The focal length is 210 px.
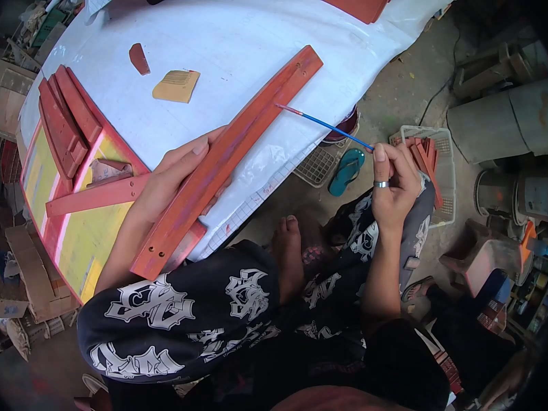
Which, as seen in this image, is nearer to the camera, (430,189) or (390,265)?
(390,265)

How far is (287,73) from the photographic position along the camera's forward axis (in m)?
0.223

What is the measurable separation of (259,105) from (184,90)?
0.428 ft

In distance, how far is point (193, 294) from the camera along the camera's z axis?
264 millimetres

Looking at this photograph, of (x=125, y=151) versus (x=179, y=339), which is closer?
(x=179, y=339)

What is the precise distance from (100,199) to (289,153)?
0.994 ft

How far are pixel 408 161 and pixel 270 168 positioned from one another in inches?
7.27

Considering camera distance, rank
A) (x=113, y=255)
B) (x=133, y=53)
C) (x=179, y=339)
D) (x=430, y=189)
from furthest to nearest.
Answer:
(x=430, y=189), (x=133, y=53), (x=113, y=255), (x=179, y=339)

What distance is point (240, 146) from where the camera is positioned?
0.753 feet

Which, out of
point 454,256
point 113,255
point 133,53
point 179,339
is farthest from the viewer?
point 454,256

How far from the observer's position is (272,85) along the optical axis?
0.723 feet

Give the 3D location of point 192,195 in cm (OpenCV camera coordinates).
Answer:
(-8.9, -1.0, 21.7)

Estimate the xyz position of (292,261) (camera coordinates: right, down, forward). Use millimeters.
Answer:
(45, 131, 482)

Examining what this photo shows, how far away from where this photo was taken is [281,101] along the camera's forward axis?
0.767 feet

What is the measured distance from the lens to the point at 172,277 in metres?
0.246

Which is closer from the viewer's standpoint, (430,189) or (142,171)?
(142,171)

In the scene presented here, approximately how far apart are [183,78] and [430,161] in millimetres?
1101

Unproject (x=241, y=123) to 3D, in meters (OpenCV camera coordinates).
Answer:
(-0.035, -0.091, 0.220)

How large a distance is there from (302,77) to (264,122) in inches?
3.36

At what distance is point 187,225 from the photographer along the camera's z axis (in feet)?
0.741

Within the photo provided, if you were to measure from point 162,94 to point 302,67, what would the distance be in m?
0.208

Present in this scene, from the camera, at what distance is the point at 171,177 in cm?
19.8

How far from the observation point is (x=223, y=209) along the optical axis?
11.09 inches
